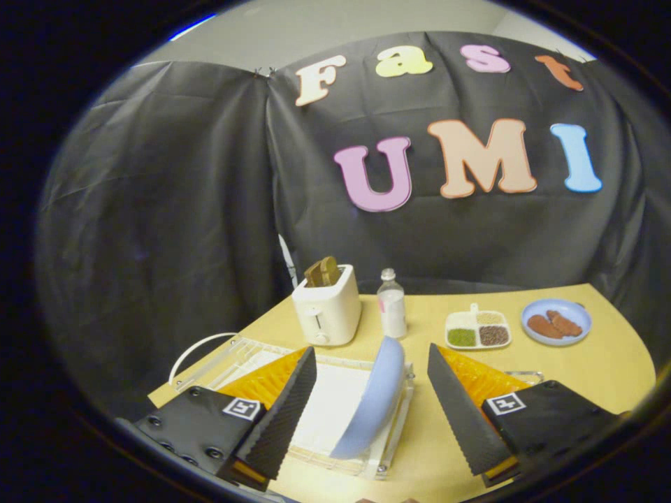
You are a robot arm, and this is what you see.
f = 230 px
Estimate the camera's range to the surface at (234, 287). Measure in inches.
about 31.9 inches
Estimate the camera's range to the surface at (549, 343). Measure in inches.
about 11.7 inches
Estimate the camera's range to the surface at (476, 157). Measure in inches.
about 25.1 inches
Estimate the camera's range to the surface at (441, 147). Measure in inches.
about 27.4 inches
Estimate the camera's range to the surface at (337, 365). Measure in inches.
about 17.5 inches
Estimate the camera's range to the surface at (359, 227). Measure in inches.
about 37.6 inches
